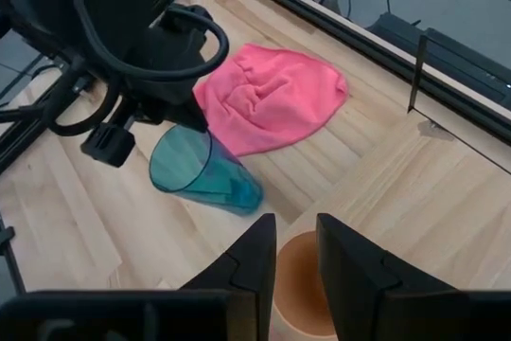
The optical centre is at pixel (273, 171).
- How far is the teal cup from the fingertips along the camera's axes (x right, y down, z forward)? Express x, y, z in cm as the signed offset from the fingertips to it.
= (-6.1, 0.6, 27.7)
